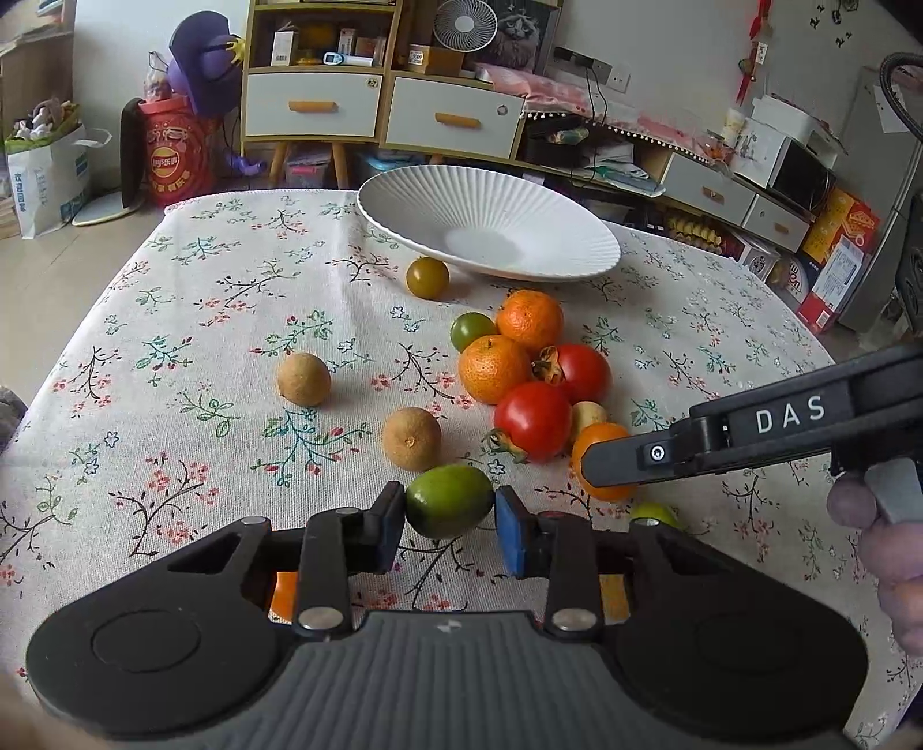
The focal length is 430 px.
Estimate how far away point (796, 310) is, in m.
1.460
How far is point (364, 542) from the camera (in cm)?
9.9
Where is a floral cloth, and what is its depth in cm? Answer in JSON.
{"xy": [202, 323], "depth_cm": 22.8}
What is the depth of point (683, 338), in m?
0.315
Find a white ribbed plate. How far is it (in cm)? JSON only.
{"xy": [491, 228], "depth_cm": 35.9}
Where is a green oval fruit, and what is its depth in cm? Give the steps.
Location: (450, 499)
Opposite edges: (444, 465), (456, 536)
Apparent size = √((456 - 444)² + (536 - 465)²) = 72 px
Actual size ≈ 2.4 cm
Distance = focal length · actual size / apparent size = 430 · 2.4 / 72 = 14.3 cm
